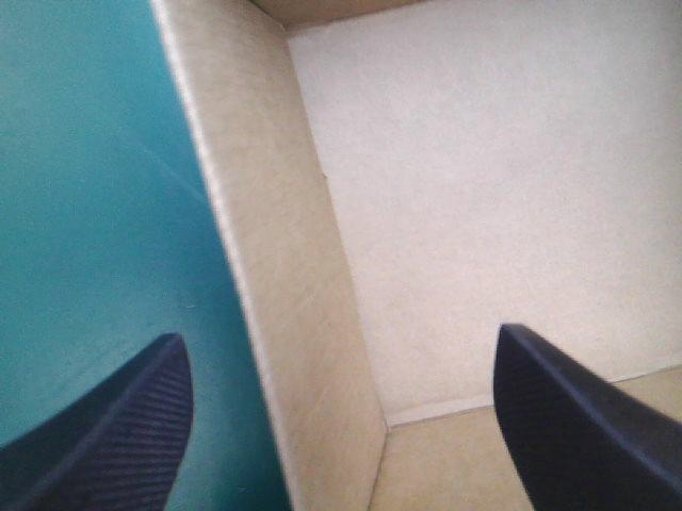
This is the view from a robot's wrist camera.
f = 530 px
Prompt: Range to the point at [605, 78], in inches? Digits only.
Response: 9.7

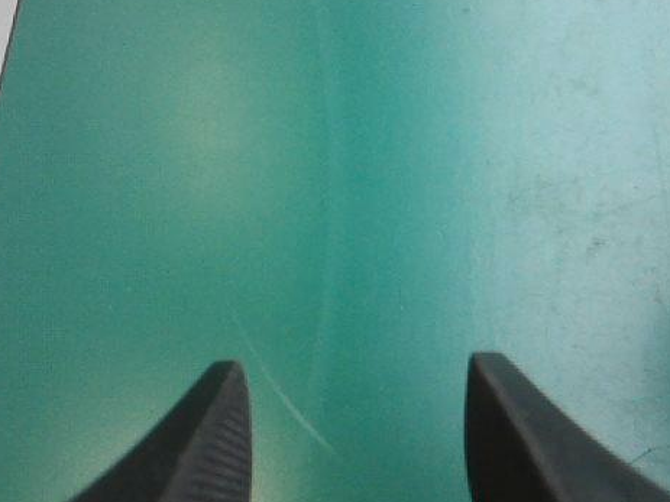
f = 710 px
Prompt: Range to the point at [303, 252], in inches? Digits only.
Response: 13.9

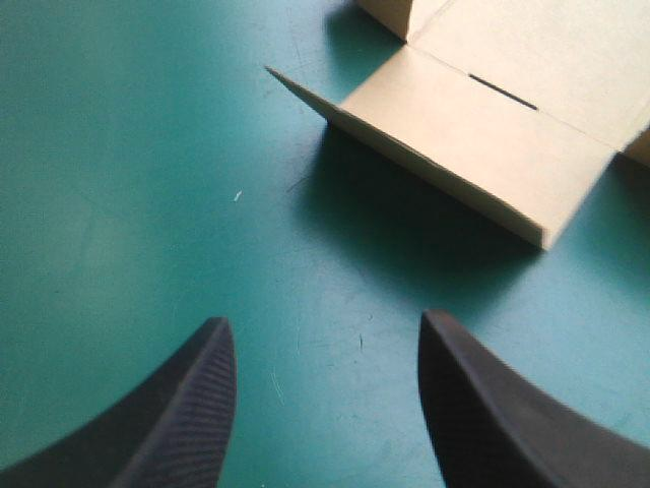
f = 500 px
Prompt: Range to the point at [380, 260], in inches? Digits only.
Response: 12.6

